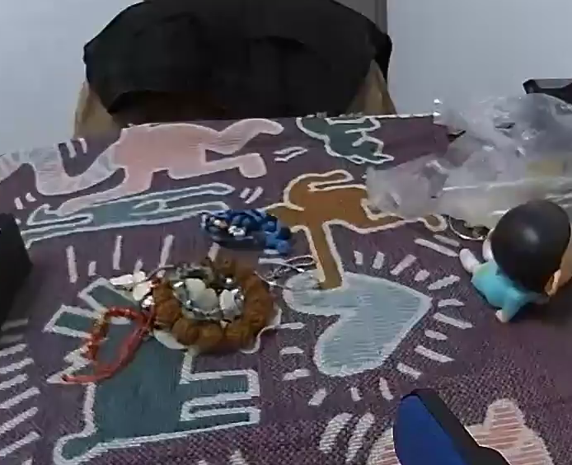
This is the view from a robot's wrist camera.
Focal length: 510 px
Estimate depth: the spot at pixel (55, 439).
a) 10.7 inches
b) 16.9 inches
c) 26.6 inches
a

Which would the camera see as farther away: the spot at pixel (529, 310) or the spot at pixel (61, 46)?
a) the spot at pixel (61, 46)
b) the spot at pixel (529, 310)
a

Is the spot at pixel (399, 225) less than 8 inches out from the lens?
a) Yes
b) No
b

In this image, which is closer: the spot at pixel (464, 399) or the spot at pixel (217, 260)?
a) the spot at pixel (464, 399)
b) the spot at pixel (217, 260)
a

